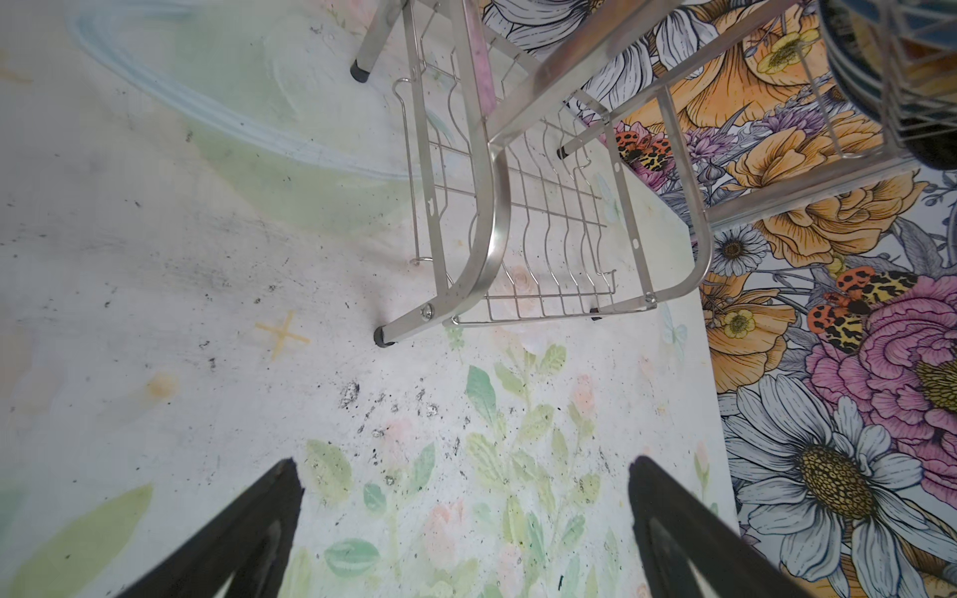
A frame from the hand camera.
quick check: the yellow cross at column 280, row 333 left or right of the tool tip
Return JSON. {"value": "left"}
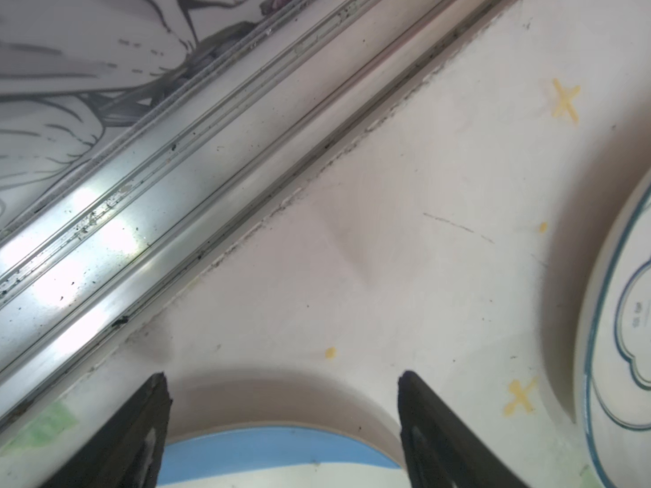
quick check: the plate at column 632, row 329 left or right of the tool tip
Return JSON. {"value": "right"}
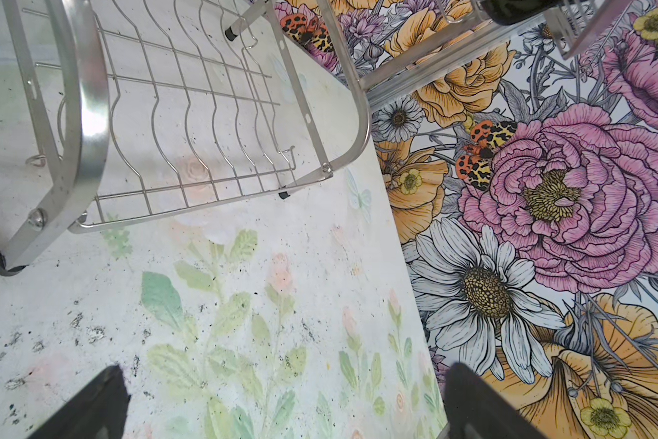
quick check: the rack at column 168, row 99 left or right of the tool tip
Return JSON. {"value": "left"}
